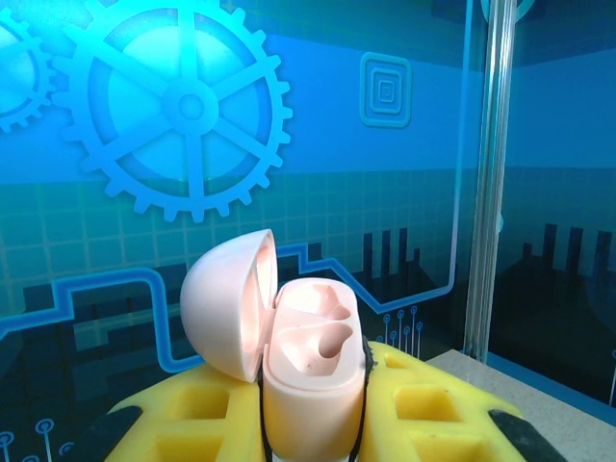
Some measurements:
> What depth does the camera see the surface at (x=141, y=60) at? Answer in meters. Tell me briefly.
Estimated at 0.429 metres.
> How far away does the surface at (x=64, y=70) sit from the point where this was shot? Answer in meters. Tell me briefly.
Somewhere near 0.392 metres.
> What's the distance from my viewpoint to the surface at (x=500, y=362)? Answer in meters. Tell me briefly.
0.801 metres.
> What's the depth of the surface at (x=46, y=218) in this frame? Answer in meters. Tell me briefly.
Approximately 0.402 metres.
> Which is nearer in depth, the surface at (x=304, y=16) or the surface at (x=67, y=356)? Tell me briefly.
Should be the surface at (x=67, y=356).
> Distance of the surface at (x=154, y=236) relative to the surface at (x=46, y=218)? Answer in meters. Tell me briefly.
Close to 0.113 metres.
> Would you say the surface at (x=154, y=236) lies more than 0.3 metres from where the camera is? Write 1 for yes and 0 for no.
1
